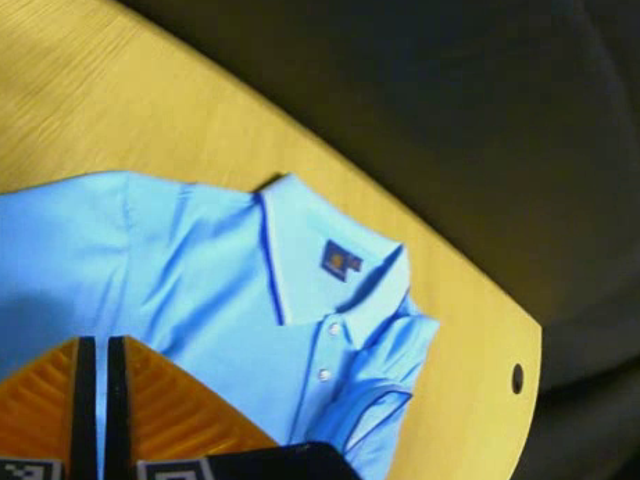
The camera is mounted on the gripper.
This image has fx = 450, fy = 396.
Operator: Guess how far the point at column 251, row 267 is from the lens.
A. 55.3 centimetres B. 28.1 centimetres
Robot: B
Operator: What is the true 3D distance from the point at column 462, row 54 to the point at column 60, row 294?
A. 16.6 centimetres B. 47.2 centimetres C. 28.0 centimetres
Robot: C
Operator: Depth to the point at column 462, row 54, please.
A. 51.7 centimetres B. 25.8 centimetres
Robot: B
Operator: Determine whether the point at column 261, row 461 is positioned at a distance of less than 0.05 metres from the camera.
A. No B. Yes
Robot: A
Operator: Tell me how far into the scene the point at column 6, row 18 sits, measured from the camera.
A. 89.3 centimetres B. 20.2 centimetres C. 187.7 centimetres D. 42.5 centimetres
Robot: B
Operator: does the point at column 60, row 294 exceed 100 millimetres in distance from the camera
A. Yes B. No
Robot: A
